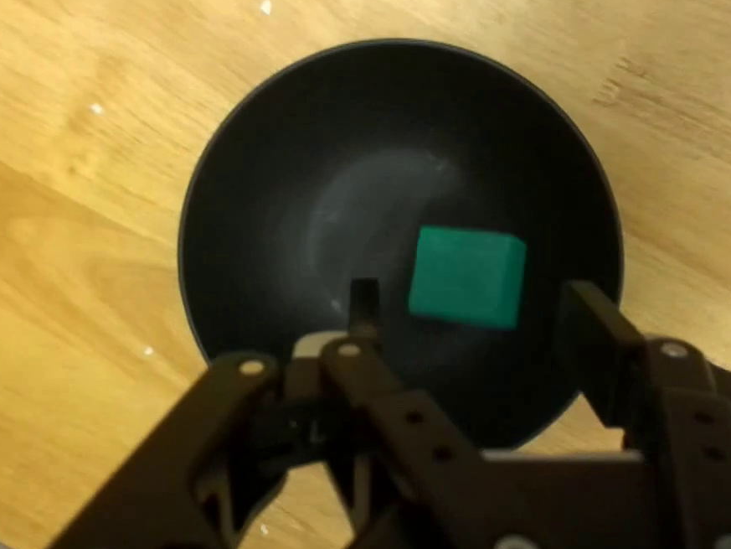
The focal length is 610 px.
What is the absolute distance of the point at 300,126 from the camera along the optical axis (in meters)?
0.258

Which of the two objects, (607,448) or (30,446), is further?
(30,446)

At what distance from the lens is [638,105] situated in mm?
271

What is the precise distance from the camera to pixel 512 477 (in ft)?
0.291

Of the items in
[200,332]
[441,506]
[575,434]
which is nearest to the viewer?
[441,506]

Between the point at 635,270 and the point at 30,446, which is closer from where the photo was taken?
the point at 635,270

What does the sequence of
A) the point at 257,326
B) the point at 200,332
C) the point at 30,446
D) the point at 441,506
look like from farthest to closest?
the point at 30,446 > the point at 257,326 > the point at 200,332 > the point at 441,506

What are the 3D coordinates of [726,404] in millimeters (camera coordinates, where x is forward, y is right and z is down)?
(99, 58, 21)

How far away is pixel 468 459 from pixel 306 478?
26.7 cm

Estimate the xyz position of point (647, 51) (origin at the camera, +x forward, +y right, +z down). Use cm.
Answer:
(26.6, 12.2, -9.7)

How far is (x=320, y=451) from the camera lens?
4.70 inches

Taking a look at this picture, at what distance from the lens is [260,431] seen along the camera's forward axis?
0.110m

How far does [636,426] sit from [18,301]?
0.337 metres

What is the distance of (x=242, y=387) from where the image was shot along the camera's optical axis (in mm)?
109

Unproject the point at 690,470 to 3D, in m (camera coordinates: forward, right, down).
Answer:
(0.082, 0.044, 0.026)

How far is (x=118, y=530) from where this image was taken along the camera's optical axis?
7.8cm

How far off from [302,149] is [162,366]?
0.150 meters

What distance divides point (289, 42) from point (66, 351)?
0.210m

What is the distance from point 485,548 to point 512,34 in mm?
252

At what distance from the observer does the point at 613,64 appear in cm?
26.9

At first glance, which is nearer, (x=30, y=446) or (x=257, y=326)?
(x=257, y=326)

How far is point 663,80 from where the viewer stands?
0.877 ft

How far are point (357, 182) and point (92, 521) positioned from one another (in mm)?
227
